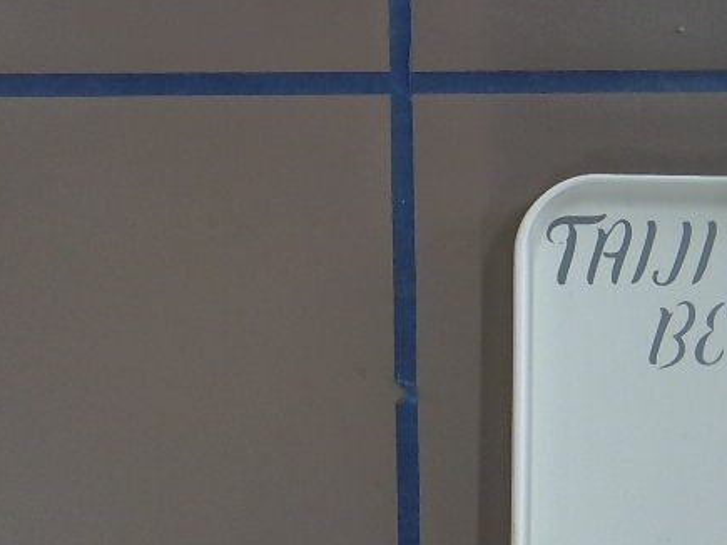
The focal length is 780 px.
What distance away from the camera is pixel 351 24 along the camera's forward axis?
33.8 cm

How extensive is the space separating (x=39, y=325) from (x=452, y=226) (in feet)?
0.605

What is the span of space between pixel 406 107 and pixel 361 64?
2.7 cm

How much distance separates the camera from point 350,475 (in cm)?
34.6

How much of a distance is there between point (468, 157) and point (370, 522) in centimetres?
16.7

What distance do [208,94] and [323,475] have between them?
0.571 ft

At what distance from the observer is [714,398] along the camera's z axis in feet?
1.191

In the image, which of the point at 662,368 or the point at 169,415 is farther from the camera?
the point at 662,368

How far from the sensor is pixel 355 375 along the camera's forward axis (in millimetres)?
344

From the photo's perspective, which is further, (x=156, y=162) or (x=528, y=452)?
(x=528, y=452)

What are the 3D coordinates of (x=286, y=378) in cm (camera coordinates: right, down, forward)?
(-3.4, 4.7, 34.0)

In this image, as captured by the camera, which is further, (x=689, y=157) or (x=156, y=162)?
(x=689, y=157)

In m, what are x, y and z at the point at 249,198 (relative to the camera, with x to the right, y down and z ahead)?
(-0.049, -0.032, 0.335)

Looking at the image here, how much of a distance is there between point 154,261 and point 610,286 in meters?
0.202

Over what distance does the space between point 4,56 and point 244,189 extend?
0.117 m

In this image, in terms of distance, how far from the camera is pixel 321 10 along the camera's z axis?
0.336 metres

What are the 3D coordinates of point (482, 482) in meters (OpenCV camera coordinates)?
(0.053, 0.094, 0.353)

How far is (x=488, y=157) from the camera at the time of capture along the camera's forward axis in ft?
1.142

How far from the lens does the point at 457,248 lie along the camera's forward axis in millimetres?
348

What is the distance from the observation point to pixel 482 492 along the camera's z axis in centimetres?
35.3

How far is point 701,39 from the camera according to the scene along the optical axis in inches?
14.12
